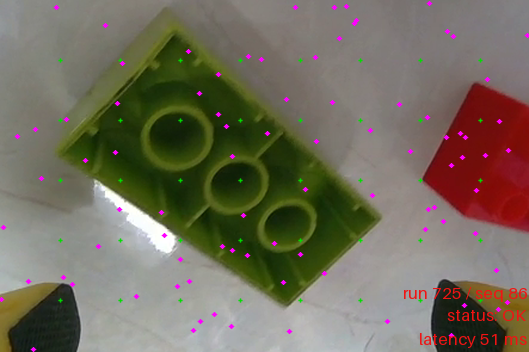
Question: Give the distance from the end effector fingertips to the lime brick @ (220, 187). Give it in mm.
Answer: 25 mm

